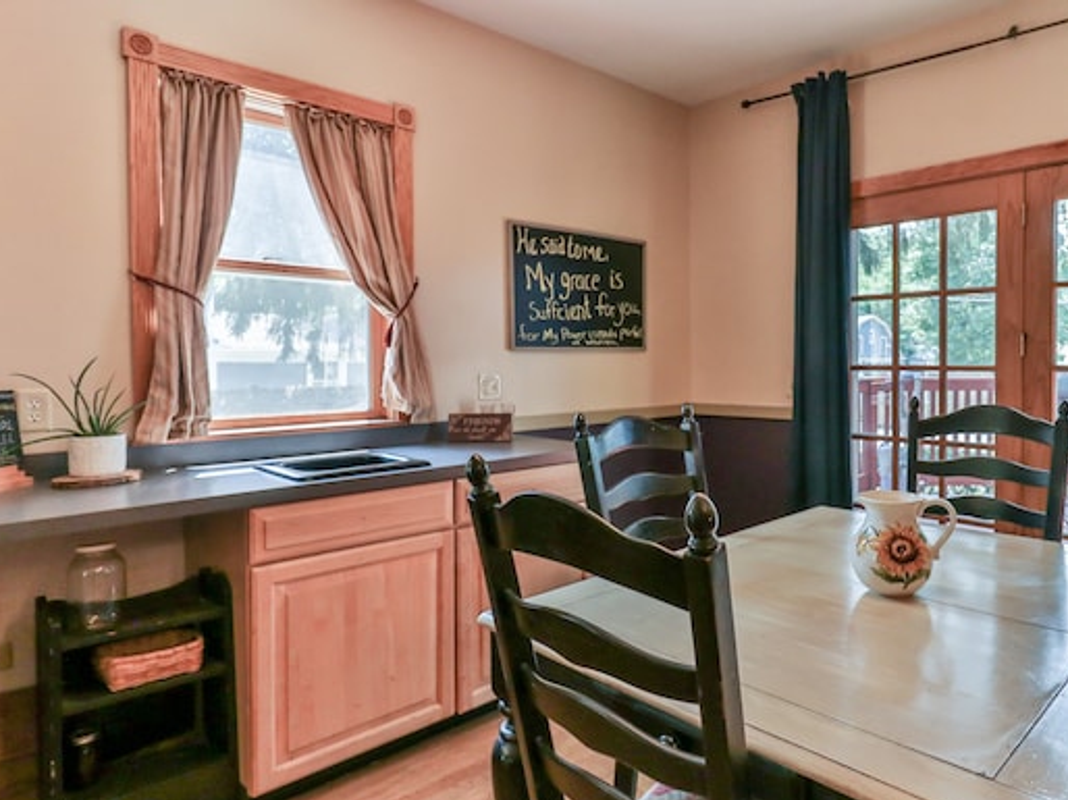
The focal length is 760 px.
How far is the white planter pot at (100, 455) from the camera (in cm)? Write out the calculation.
Opposite edges: (67, 456), (127, 455)
Physical span ≈ 16.5 cm
Apparent span = √((127 - 67)² + (456 - 455)²) = 60 px
Depth = focal length × physical span / apparent span = 760 × 16.5 / 60 = 209.0 cm
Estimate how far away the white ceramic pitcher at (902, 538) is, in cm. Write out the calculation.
Opposite edges: (899, 491), (899, 598)
Physical span ≈ 20.7 cm
Apparent span = 598 - 491 = 107 px
Depth = focal length × physical span / apparent span = 760 × 20.7 / 107 = 147.0 cm
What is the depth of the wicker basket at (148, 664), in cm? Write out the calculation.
Opposite edges: (95, 671), (204, 646)
Physical span ≈ 29.0 cm
Apparent span = √((204 - 95)² + (671 - 646)²) = 112 px
Depth = focal length × physical span / apparent span = 760 × 29.0 / 112 = 196.8 cm
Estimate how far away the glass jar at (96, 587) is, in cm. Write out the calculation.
Opposite edges: (96, 544), (96, 631)
Physical span ≈ 22.6 cm
Apparent span = 631 - 544 = 87 px
Depth = focal length × physical span / apparent span = 760 × 22.6 / 87 = 197.4 cm
